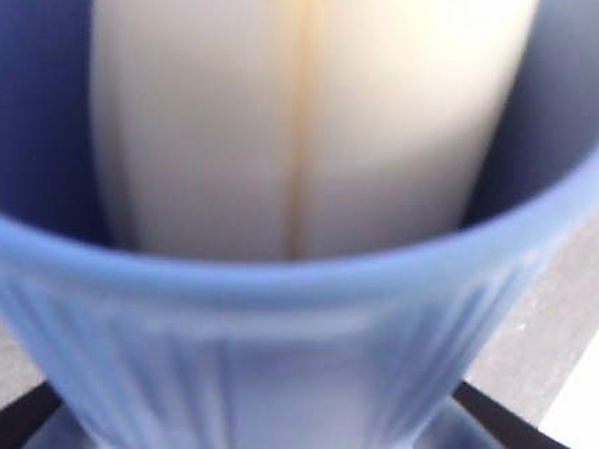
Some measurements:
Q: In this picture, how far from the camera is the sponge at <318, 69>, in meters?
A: 0.084 m
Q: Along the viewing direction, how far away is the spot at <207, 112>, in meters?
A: 0.086 m
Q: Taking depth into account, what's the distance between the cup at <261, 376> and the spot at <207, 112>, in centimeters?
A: 3.8 cm
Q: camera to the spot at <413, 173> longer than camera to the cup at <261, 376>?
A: yes
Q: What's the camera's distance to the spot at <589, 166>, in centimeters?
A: 6.6 cm
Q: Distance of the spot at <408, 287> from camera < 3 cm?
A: no
